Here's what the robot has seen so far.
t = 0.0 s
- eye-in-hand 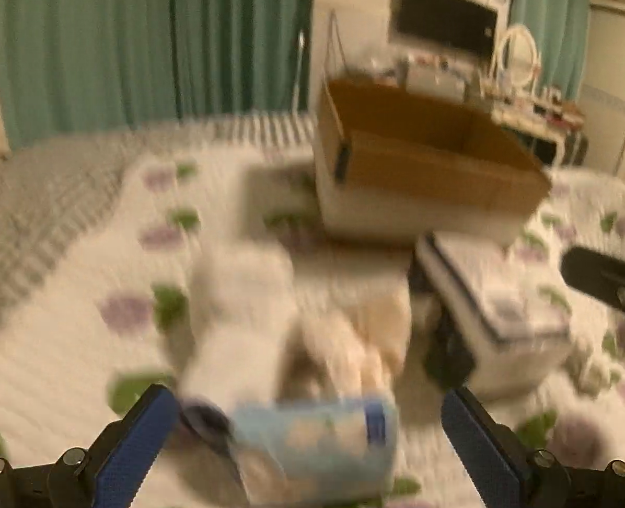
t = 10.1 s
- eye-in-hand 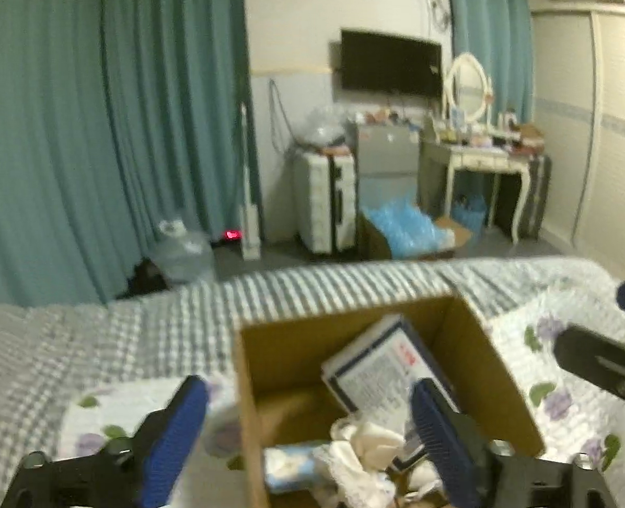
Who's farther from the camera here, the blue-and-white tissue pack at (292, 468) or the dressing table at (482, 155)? dressing table
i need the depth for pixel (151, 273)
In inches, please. 68.7
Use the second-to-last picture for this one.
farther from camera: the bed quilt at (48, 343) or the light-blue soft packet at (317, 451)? bed quilt
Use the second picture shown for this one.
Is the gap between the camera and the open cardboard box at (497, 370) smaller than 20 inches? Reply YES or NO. YES
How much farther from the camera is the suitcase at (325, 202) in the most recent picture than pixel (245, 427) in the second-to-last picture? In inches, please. 65.0
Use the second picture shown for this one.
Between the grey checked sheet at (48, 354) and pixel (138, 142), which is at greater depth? pixel (138, 142)
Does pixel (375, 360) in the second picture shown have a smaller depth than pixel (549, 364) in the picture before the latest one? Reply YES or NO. NO
